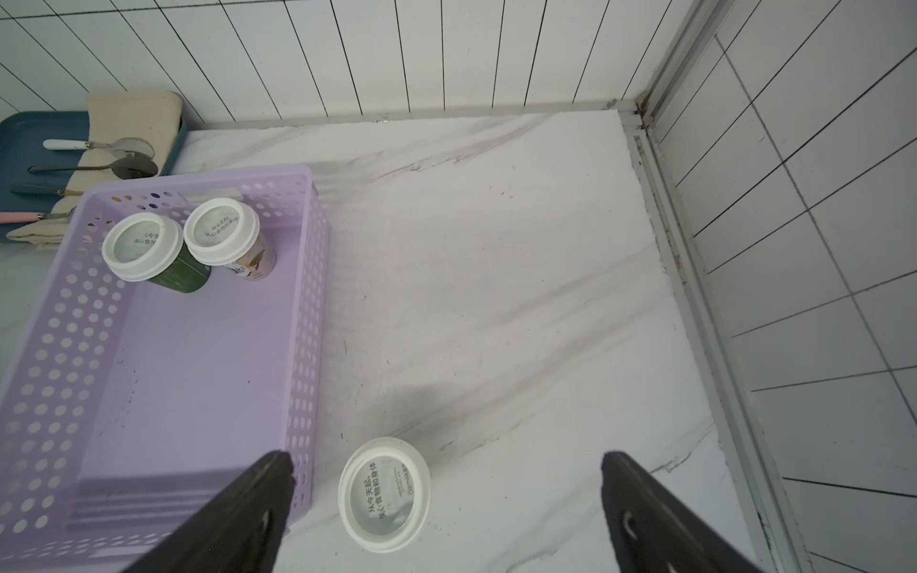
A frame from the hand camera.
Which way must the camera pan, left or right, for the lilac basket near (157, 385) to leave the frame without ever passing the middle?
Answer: right
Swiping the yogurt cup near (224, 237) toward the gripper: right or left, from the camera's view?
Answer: right
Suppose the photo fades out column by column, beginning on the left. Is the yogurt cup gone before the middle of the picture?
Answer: yes
